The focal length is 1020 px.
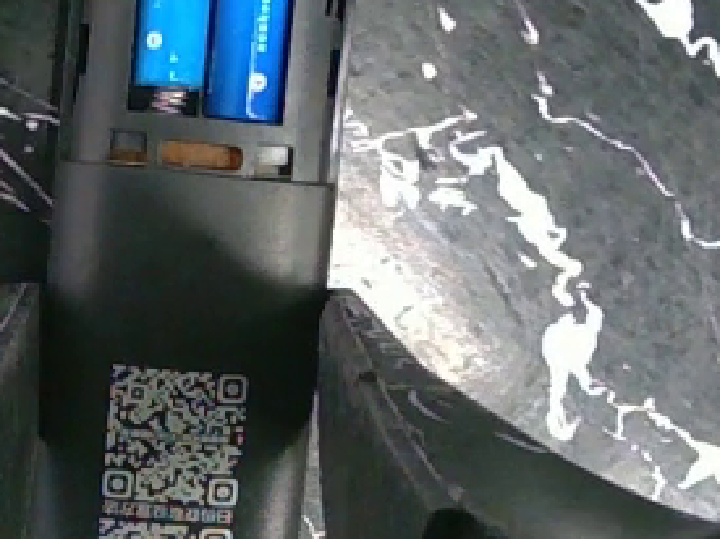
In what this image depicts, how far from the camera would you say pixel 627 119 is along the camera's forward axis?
175 mm

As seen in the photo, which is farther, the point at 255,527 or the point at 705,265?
the point at 705,265

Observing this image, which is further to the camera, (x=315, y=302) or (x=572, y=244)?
(x=572, y=244)

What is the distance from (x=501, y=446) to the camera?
0.091 metres

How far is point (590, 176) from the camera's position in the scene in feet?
0.572

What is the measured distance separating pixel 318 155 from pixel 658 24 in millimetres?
68

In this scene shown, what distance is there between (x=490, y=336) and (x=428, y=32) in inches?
1.98

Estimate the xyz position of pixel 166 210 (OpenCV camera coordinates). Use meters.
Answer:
(-0.026, -0.008, 0.134)

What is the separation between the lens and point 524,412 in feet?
0.583

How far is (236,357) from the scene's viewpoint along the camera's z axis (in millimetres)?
138

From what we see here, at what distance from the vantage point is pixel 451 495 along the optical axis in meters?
0.078

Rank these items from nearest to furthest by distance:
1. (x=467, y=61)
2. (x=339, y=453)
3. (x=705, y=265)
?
(x=339, y=453) → (x=467, y=61) → (x=705, y=265)

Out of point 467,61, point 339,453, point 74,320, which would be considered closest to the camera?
point 339,453

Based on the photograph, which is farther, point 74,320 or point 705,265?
point 705,265

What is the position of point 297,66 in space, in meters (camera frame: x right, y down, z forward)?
(-0.009, -0.028, 0.137)

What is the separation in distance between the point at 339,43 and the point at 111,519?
0.233 ft

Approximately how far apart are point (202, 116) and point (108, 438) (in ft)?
0.147

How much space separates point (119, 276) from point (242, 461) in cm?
3.0

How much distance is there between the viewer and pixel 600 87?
0.565 ft

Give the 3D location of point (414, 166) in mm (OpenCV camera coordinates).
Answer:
(8, -16, 164)

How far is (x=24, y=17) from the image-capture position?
140 millimetres

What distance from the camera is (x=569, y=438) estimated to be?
18.1 cm

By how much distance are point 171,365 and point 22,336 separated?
0.026 meters
